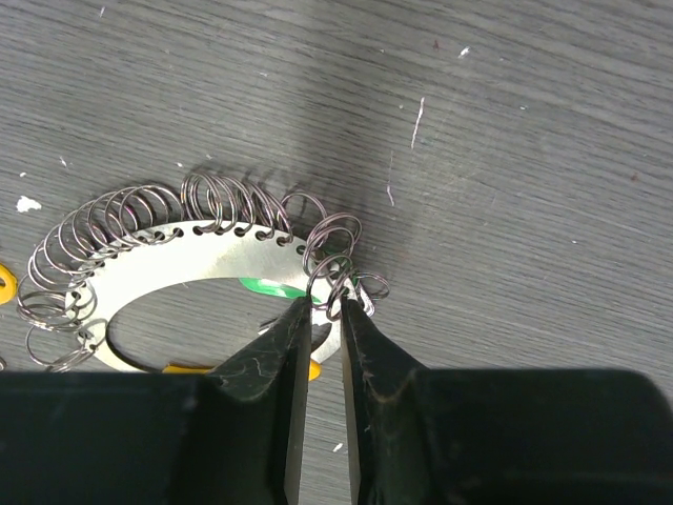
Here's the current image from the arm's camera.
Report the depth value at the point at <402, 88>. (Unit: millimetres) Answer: 132 mm from the camera.
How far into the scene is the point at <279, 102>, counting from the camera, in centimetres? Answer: Maybe 13.7 cm.
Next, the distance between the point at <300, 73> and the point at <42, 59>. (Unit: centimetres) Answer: Looks like 8.6 cm.
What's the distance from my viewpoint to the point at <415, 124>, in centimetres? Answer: It's roughly 13.7 cm from the lens.
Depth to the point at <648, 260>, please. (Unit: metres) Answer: I'd say 0.155 m.
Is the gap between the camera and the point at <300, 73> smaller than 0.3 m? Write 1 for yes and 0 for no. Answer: 1
